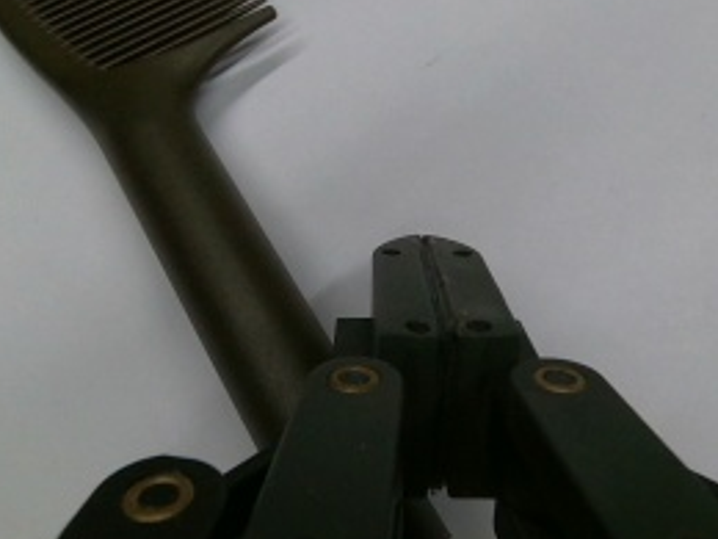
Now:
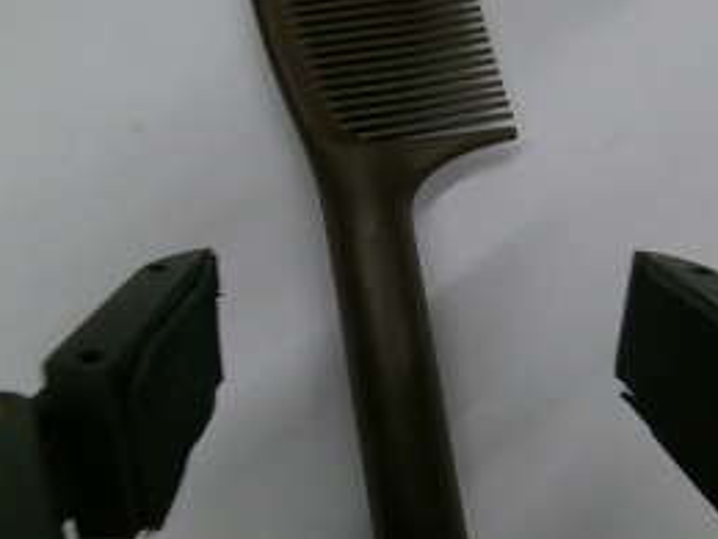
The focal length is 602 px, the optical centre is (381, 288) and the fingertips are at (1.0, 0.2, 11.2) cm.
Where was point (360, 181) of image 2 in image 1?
[129, 106]
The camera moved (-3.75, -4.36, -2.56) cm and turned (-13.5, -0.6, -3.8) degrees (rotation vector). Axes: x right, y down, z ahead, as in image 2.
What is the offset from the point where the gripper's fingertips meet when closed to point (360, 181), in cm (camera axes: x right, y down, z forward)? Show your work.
Match in image 1: (129, 106)
Lens distortion: small
With the camera's turn undone = (129, 106) rotated by (13.5, 0.6, 3.8) degrees = (128, -82)
Shift in y = -82 - 181 = -263 px
Pixels from centre = -82 - 288 = -370 px
Depth = (focal length * move down - pixels from centre * move ahead) / shift = (602 * (-4.36) - (-370) * (-2.56)) / (-263) = (-2624.72 - 947.2) / (-263) = -3571.92 / (-263) = 13.6 cm
Right of the camera = (x - centre x) * depth / focal length = (360 - 381) * 13.6 / 602 = -0.5 cm
Down from the camera = (y - centre y) * depth / focal length = (181 - 288) * 13.6 / 602 = -2.4 cm
From the fingertips = (right, down, depth) - fingertips = (-0.5, -2.4, 13.6) - (1.0, 0.2, 11.2) = (-1.5, -2.6, 2.4) cm
Between the fingers? no
